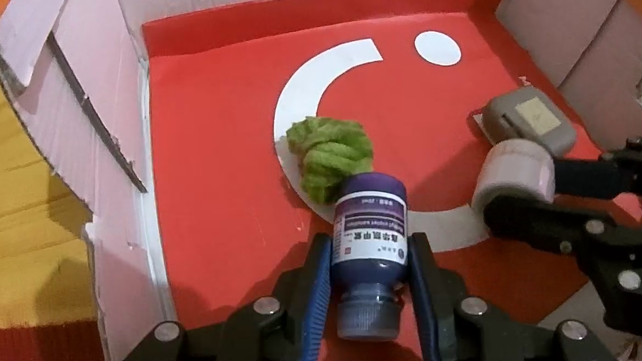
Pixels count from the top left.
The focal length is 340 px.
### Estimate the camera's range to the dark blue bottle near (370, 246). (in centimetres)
10

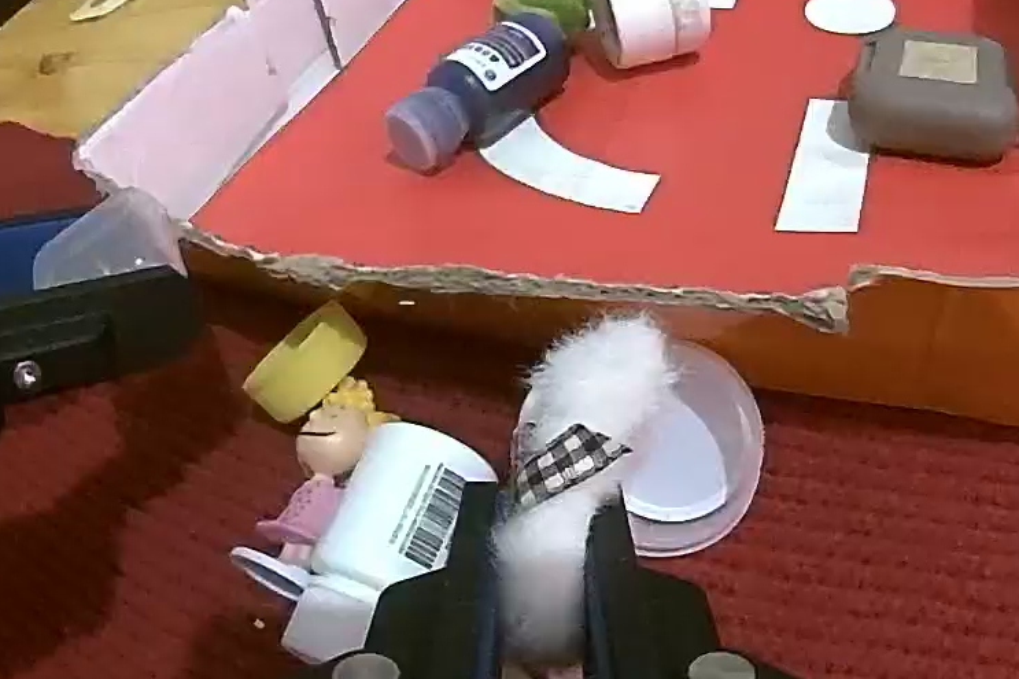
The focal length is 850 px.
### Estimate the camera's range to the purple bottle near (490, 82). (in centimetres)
24

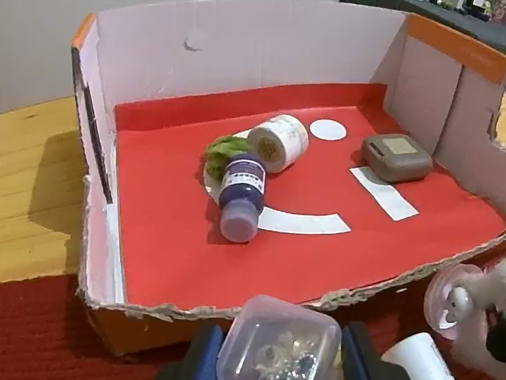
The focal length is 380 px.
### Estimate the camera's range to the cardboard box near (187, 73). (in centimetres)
28

